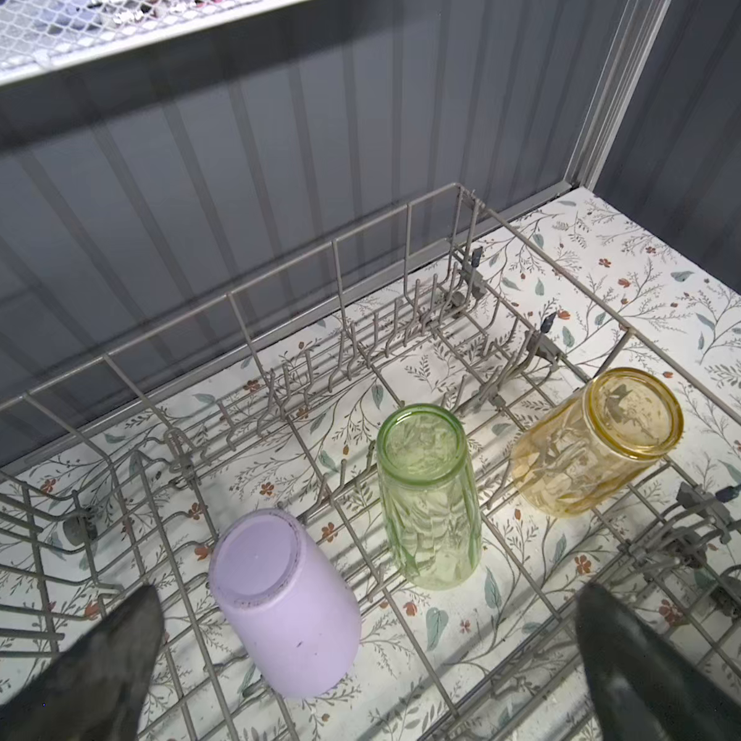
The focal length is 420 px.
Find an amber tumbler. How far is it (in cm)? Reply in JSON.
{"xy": [589, 450], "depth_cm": 28.2}
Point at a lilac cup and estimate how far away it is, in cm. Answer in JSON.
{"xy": [287, 609], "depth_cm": 23.7}
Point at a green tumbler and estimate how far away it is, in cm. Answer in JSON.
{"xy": [430, 500], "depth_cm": 26.4}
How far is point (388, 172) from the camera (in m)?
0.507
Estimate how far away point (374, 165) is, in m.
0.490
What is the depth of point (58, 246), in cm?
36.9
